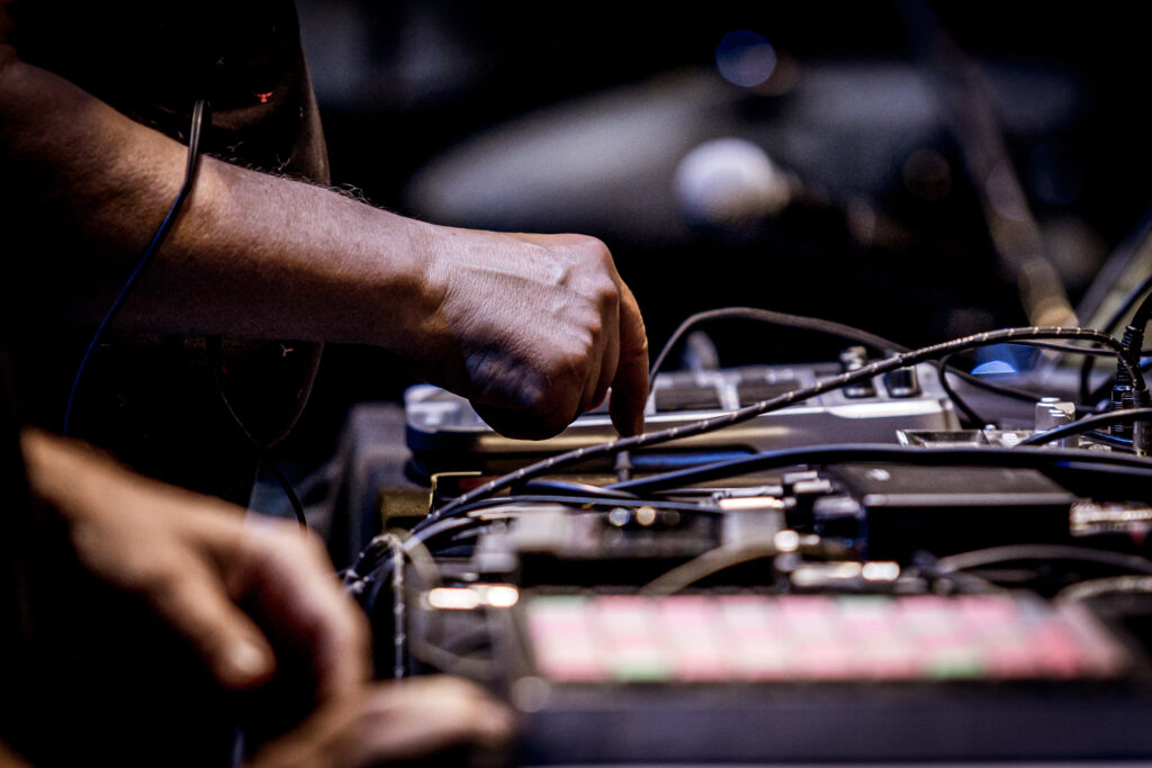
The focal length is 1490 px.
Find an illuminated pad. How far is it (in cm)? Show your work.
Pixel: (815, 640)
Opposite edges: (529, 635), (1128, 654)
Size in the image = sqrt((1128 - 529)**2 + (654 - 635)**2) = 599 px
Physical size ~ 24.0 cm
Distance = focal length * physical size / size in the image = 1490 * 24.0 / 599 = 59.7 cm
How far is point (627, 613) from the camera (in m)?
0.616
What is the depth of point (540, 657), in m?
0.585
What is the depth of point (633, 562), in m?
0.735
